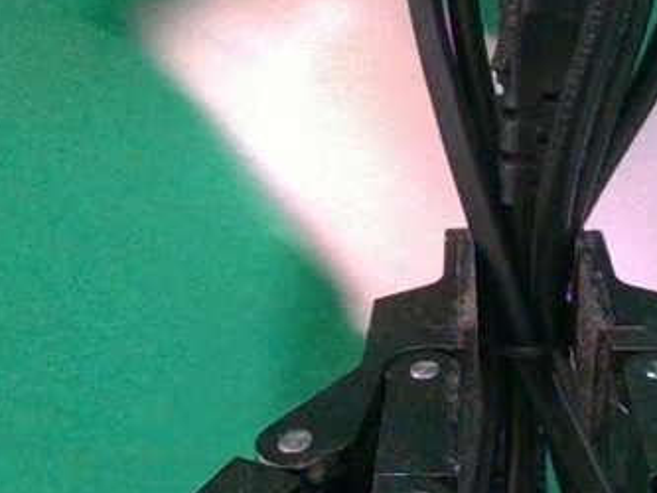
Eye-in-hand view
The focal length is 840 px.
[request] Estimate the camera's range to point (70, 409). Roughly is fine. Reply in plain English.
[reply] From where the picture was taken, point (70, 409) is about 229 mm away.
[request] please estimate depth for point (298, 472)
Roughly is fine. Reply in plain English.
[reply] The distance between the lens and point (298, 472) is 103 mm.
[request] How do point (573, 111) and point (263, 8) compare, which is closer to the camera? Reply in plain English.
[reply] Between point (263, 8) and point (573, 111), the nearer to the camera turns out to be point (573, 111).
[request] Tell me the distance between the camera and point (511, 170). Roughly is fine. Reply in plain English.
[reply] The photo places point (511, 170) at a depth of 142 mm.
